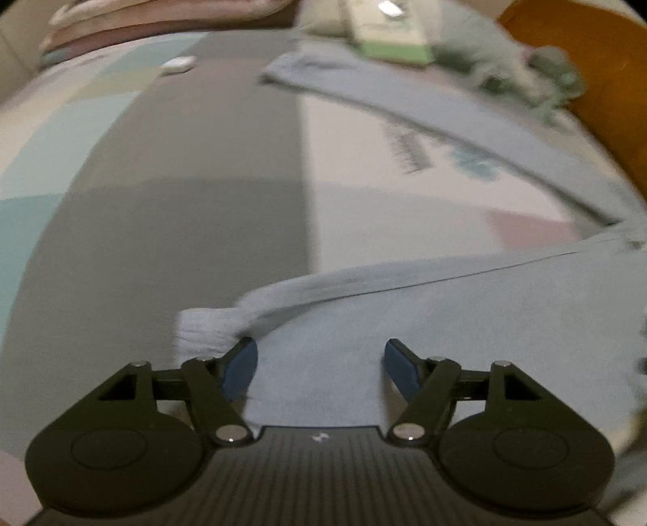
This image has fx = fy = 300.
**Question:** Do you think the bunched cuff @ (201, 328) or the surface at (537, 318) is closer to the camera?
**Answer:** The bunched cuff @ (201, 328).

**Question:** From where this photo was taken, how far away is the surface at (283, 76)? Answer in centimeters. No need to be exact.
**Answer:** 35 centimeters.

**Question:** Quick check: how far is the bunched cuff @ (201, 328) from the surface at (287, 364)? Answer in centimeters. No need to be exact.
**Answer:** 5 centimeters.

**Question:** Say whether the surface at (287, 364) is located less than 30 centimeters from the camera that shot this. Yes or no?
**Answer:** Yes.

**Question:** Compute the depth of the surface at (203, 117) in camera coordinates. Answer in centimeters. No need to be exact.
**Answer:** 28 centimeters.

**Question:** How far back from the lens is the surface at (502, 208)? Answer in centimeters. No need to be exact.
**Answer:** 28 centimeters.

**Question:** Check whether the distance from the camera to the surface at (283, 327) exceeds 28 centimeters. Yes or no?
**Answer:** No.

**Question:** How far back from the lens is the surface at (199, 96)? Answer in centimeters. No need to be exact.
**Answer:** 32 centimeters.

